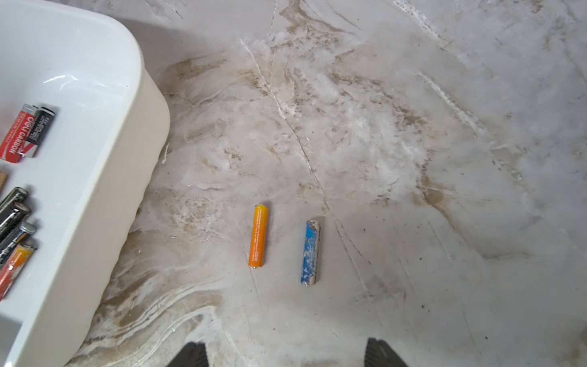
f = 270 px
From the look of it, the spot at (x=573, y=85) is 0.224 metres from the camera.
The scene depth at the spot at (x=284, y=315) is 0.189 metres.
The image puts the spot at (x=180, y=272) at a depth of 0.201 metres.
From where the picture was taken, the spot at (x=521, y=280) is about 0.187 metres away.
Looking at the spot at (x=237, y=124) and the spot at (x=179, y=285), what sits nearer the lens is the spot at (x=179, y=285).
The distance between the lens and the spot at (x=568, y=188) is 0.203 metres.
